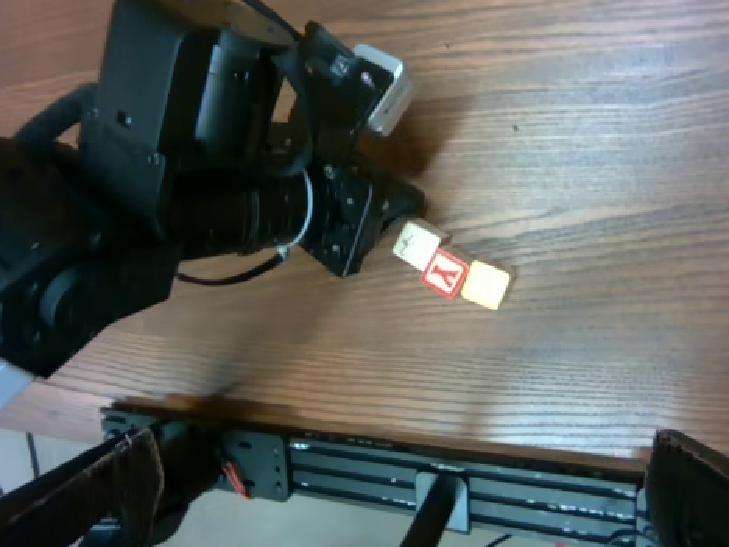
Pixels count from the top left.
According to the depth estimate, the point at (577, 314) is 37.8 cm from the camera.
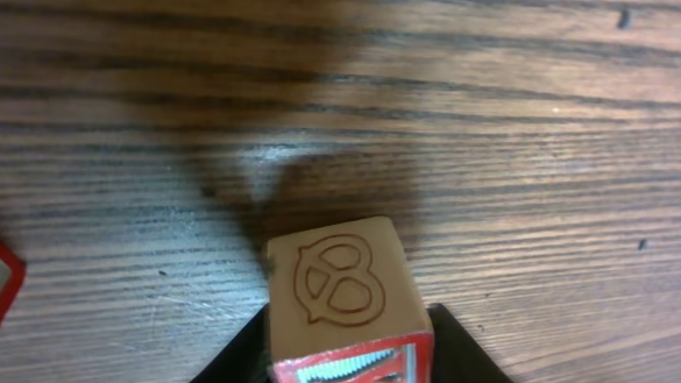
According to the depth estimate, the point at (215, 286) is 9.7 cm from the camera.
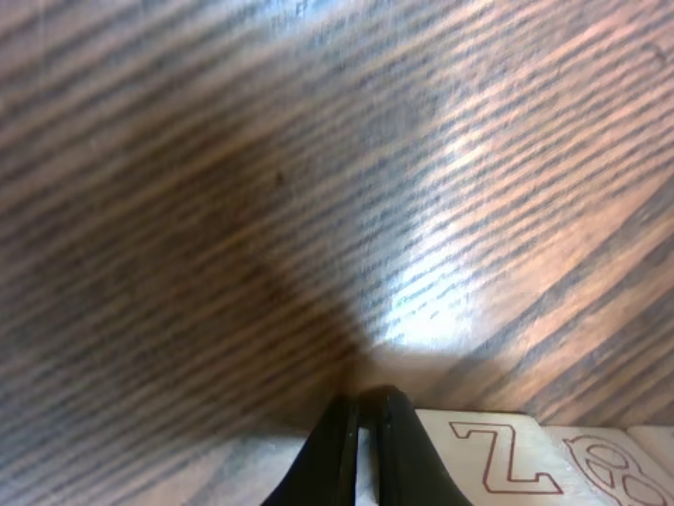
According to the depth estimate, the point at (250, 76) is 7.2 cm from the camera.
